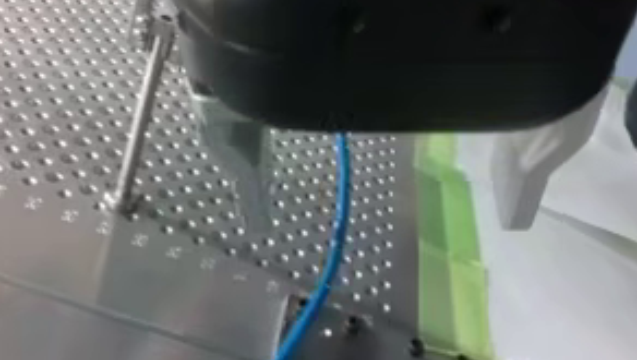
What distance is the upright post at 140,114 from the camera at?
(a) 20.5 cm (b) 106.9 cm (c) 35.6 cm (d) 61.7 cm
(c)
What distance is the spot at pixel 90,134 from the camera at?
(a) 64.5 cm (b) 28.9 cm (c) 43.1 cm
(c)
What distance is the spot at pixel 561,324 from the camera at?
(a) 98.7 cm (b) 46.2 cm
(b)
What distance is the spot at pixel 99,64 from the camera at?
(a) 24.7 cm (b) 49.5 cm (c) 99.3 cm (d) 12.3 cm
(b)
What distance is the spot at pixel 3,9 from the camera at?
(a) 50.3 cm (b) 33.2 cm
(a)
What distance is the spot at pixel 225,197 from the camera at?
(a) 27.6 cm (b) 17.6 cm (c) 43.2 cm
(c)
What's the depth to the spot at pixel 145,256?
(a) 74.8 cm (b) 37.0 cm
(b)
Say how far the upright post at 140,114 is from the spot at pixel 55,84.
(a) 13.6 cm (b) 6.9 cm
(a)
